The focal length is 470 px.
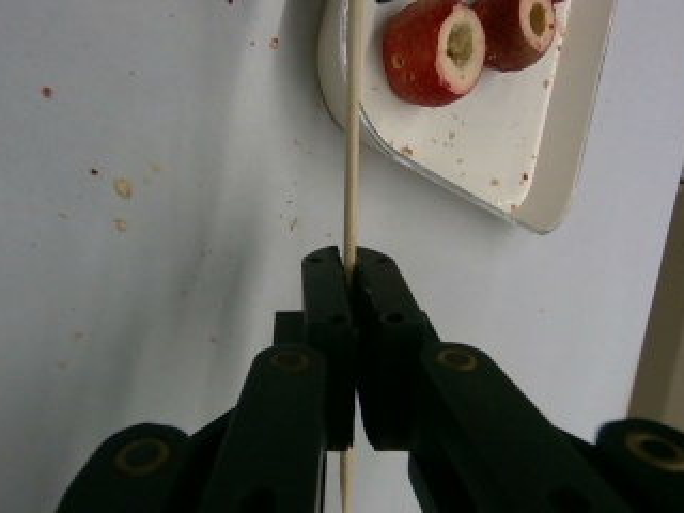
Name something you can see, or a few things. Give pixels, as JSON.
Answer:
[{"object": "thin wooden skewer", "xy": [349, 137]}]

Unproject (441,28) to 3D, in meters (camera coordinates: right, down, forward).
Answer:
(0.027, -0.063, 0.131)

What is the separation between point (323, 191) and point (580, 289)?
0.213m

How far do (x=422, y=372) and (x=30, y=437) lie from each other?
0.082 meters

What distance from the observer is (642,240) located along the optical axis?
35.9 cm

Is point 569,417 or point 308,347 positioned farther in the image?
point 569,417

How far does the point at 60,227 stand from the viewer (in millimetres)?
90

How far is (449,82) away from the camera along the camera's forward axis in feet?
0.452

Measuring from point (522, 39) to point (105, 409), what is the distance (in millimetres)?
169

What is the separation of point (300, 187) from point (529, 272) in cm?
15.1

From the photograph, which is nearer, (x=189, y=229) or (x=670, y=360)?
(x=189, y=229)

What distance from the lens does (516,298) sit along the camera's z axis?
0.232 metres

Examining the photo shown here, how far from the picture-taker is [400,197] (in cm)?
16.3

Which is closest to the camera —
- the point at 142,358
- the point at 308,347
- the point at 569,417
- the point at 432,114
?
the point at 308,347

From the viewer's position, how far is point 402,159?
13.1 centimetres

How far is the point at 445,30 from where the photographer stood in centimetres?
13.2

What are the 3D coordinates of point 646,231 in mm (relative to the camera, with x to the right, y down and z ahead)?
(226, -18, 364)

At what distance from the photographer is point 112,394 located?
0.334 ft
